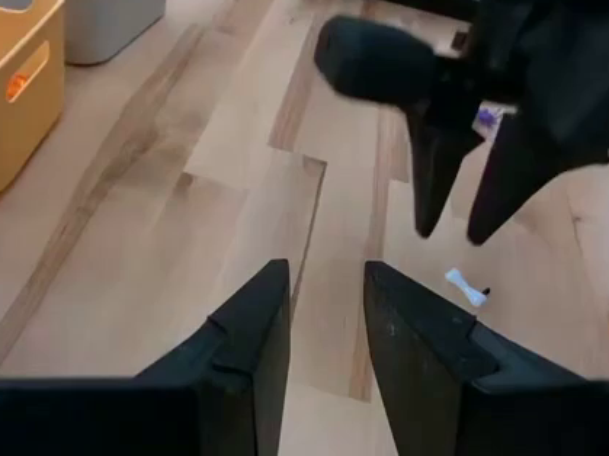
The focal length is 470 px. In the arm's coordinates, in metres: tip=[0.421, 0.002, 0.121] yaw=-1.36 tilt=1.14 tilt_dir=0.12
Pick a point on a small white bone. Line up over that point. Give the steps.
Small white bone: at (454, 276)
Spot straight below the gripper: (258, 450)
Offset right in the image ≈ 0.111 m
Offset up in the image ≈ 0.097 m
Image right, in the arm's axes = (cos(yaw), sin(yaw)) = (cos(-1.36), sin(-1.36)) = (0.209, -0.978)
Image up, in the arm's axes = (-sin(yaw), cos(yaw)) = (0.978, 0.209)
Move = offset right × image right + offset up × image up = 0.111 × (0.209, -0.978) + 0.097 × (0.978, 0.209) = (0.118, -0.088) m
New position = tip + move = (0.421, 0.002) + (0.118, -0.088) = (0.539, -0.086) m
Length of the move = √(0.118² + (-0.088)²) = 0.147 m
Lined up before moving (within 0.02 m)? 0.147 ≥ 0.02, so no
